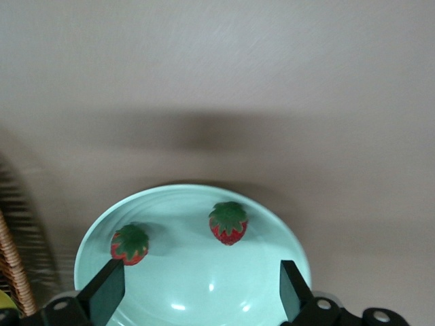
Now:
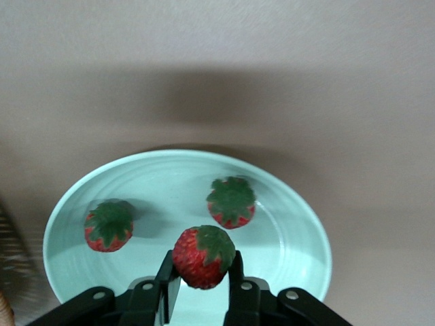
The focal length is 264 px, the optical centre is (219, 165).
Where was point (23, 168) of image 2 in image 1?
[64, 194]
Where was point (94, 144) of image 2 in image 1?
[123, 177]
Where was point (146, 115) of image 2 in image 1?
[165, 157]
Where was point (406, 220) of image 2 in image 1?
[368, 243]
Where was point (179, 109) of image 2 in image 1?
[191, 153]
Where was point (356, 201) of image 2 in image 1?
[327, 227]
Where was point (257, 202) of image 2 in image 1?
[249, 224]
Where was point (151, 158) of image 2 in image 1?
[169, 189]
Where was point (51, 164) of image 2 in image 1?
[87, 192]
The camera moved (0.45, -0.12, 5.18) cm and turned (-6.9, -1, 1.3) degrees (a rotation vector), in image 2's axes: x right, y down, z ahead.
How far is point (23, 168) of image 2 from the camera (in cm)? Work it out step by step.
Same point in image 1: (64, 194)
Lens distortion: small
Corrected for the turn = (64, 194) rotated by (6.9, 1, -1.3) degrees = (71, 165)
Disparity in x = 71 - 23 = 48 px
Pixels from centre = 71 - 219 = -148 px
Depth = (focal length * move right - pixels from centre * move ahead) / disparity = (264 * 0.45 - (-148) * 5.18) / 48 = (118.8 - (-766.64)) / 48 = 885.44 / 48 = 18.4 cm
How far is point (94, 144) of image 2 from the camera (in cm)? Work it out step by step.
Same point in image 1: (123, 177)
Lens distortion: small
Corrected for the turn = (123, 177) rotated by (6.9, 1, -1.3) degrees = (128, 147)
Disparity in x = 128 - 94 = 34 px
Pixels from centre = 128 - 219 = -91 px
Depth = (focal length * move right - pixels from centre * move ahead) / disparity = (264 * 0.45 - (-91) * 5.18) / 34 = (118.8 - (-471.38)) / 34 = 590.18 / 34 = 17.4 cm
